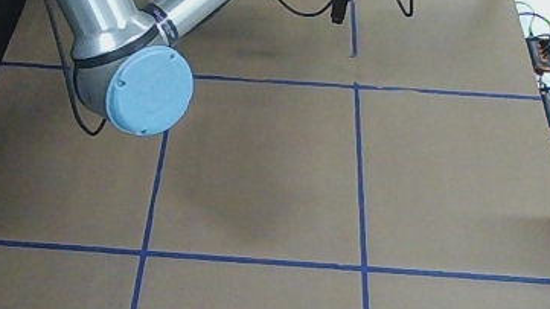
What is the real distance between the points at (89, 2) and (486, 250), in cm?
82.0
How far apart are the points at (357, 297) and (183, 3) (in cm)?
58.2
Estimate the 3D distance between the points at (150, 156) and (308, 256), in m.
0.37
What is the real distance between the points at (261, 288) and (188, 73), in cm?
46.2
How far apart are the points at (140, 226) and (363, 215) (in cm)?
41.8
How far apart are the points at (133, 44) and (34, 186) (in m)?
0.56
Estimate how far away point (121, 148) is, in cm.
114.8
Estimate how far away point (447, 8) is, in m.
1.38
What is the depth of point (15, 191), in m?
1.09
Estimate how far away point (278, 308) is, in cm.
96.8
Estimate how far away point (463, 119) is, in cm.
119.3
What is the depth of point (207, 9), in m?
0.91
